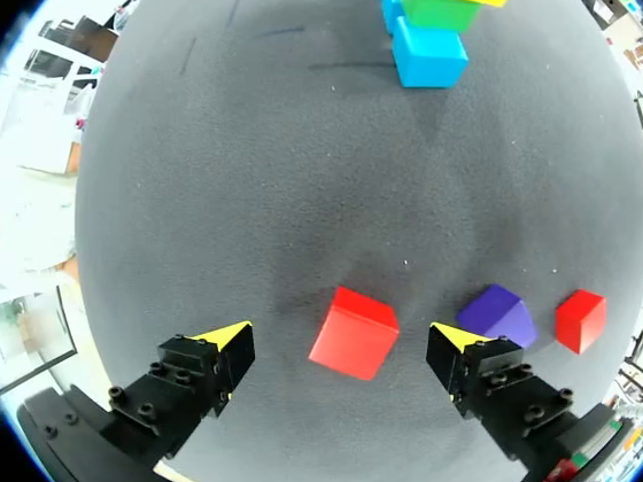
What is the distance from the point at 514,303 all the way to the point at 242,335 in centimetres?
12.4

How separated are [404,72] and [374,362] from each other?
13.9 centimetres

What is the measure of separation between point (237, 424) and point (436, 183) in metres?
0.223

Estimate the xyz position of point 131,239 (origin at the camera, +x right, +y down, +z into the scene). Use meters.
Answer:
(-0.149, -0.001, 0.146)

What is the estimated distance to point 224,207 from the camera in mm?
129

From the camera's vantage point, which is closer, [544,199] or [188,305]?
[544,199]

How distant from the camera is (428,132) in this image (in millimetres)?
107

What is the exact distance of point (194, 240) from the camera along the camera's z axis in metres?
0.134

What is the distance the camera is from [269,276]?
0.128 meters

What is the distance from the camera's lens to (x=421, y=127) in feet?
0.353

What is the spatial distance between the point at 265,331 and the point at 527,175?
0.179m

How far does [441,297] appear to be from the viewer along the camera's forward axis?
0.114 m

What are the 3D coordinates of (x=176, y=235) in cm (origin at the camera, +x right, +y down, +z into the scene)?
(-9.5, -0.3, 13.7)

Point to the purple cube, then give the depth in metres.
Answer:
(496,313), 0.087 metres

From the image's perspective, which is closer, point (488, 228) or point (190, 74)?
point (488, 228)

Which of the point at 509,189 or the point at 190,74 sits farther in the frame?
the point at 190,74

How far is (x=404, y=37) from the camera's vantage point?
7.6cm

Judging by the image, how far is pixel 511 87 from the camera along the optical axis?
9.2cm
